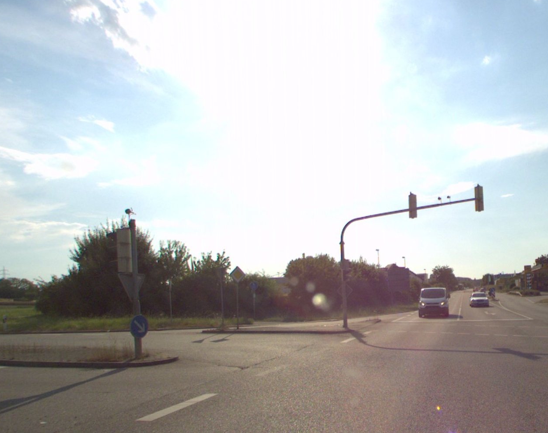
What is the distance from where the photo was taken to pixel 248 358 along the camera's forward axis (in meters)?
11.3

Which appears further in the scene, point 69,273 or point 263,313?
point 69,273

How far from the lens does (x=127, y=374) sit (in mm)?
10023

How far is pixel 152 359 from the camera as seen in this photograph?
11516 mm

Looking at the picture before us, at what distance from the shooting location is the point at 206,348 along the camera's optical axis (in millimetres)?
14009

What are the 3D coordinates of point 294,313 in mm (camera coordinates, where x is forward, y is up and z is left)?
(37199, -8291, -1831)

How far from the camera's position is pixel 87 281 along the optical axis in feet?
143

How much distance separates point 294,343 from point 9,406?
27.6 ft

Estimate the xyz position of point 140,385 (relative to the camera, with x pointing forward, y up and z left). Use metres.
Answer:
(8.33, -3.09, 2.36)

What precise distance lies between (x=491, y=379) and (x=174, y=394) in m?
5.37

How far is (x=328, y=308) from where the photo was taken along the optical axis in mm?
38999

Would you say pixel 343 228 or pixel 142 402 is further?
pixel 343 228

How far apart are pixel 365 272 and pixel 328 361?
35.3 meters

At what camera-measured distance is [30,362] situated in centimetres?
1257

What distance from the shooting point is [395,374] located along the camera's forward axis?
24.4 ft

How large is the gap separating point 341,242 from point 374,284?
2509 cm

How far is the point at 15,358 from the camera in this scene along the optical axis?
1332cm

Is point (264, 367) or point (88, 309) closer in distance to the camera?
point (264, 367)

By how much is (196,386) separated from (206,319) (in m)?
23.4

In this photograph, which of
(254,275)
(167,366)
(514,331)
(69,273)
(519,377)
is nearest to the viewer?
(519,377)

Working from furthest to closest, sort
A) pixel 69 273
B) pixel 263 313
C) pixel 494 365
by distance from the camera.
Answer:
pixel 69 273, pixel 263 313, pixel 494 365

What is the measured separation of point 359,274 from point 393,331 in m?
25.2

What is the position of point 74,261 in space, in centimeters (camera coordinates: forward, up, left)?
(5258, -524, 2029)
